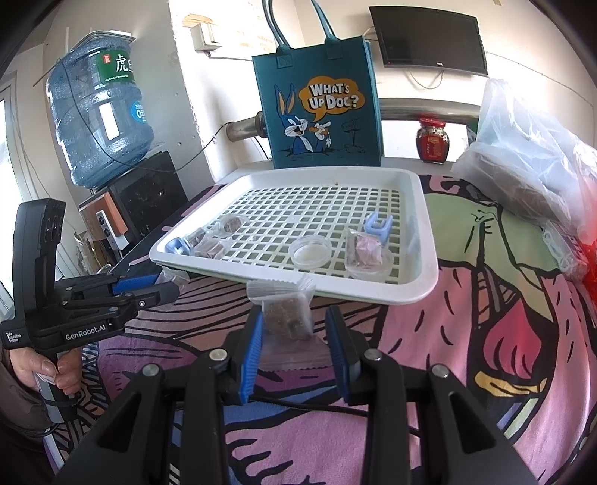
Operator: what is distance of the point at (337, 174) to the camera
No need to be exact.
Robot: Approximately 342 mm.
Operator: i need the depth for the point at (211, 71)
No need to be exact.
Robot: Around 467 mm.
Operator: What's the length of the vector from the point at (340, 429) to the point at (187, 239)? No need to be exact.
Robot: My estimate is 268 mm.
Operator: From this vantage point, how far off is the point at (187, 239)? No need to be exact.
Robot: Its depth is about 274 mm.
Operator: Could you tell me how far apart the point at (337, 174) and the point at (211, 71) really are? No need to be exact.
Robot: Around 510 mm.
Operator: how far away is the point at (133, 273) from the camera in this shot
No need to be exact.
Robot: That's 284 mm.
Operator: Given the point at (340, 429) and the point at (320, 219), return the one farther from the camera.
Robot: My answer is the point at (320, 219).
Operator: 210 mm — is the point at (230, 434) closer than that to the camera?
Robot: Yes
